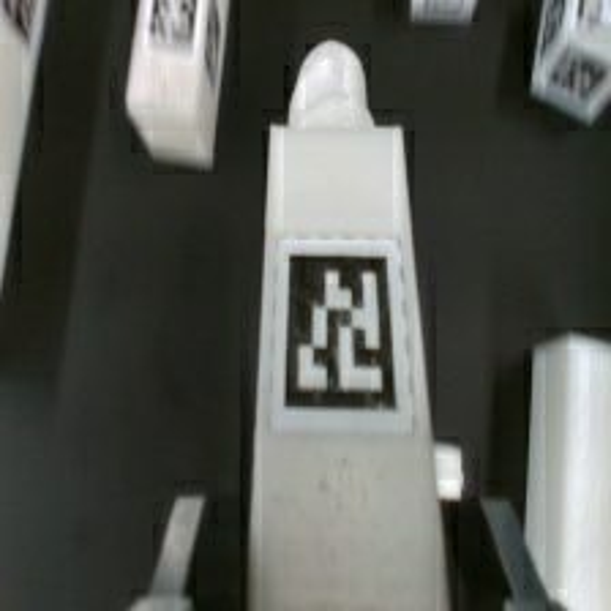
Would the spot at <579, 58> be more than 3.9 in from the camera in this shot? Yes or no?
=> Yes
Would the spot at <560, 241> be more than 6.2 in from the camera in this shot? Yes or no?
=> Yes
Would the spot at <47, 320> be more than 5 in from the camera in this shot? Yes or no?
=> Yes
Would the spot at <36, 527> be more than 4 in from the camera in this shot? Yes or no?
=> Yes
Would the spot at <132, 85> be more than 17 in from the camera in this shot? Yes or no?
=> No
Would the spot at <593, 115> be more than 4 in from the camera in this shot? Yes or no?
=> Yes
